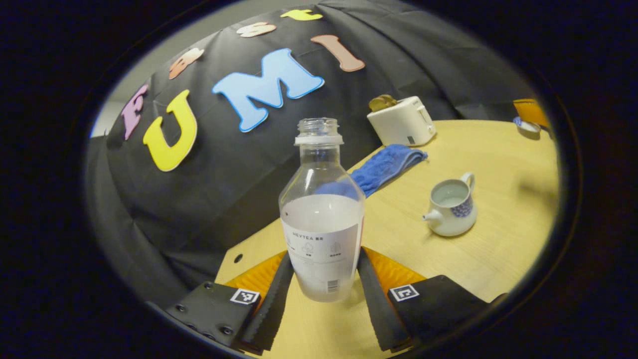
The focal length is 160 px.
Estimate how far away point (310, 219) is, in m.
0.091
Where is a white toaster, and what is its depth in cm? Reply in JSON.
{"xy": [401, 122], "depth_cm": 41.4}
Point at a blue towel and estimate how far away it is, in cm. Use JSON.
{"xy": [397, 157], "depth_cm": 40.2}
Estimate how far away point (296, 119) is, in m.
0.534
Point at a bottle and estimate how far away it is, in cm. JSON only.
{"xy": [322, 197], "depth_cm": 9.3}
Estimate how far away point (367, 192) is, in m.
0.413
